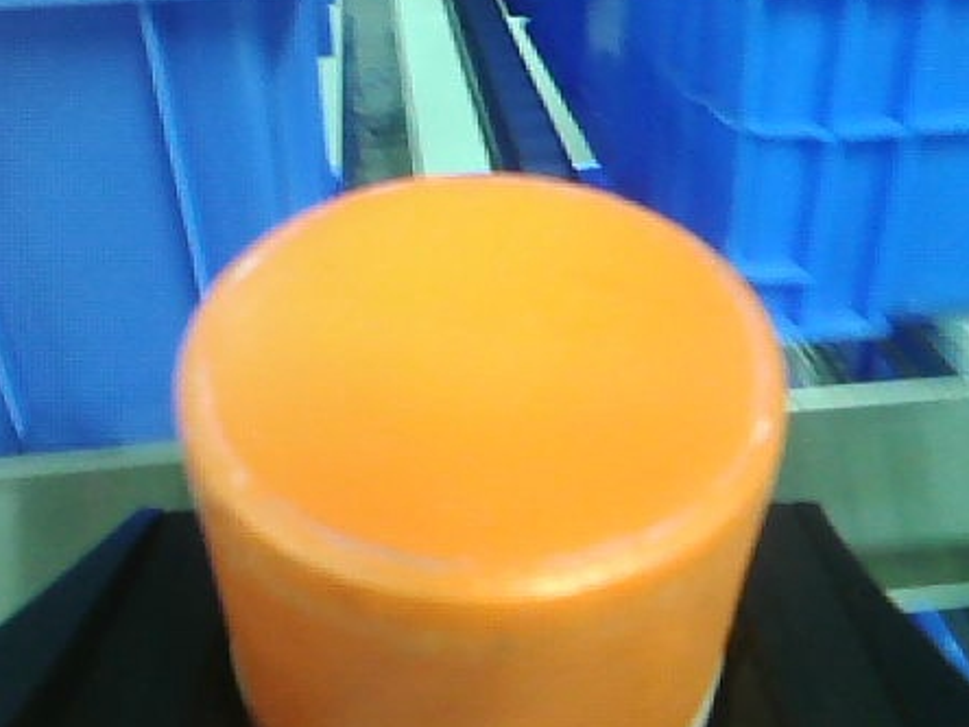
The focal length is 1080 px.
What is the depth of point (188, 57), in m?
0.278
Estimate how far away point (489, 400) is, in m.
0.076
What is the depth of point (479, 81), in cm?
63.5
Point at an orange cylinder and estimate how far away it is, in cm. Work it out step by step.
Position in the image: (479, 450)
Edge pixels: (197, 507), (767, 507)
Size in the image = 767 − 197 = 570 px
Actual size ≈ 4.0 cm
Distance from the camera = focal length × actual size ÷ size in the image = 1080 × 4.0 ÷ 570 = 7.6 cm
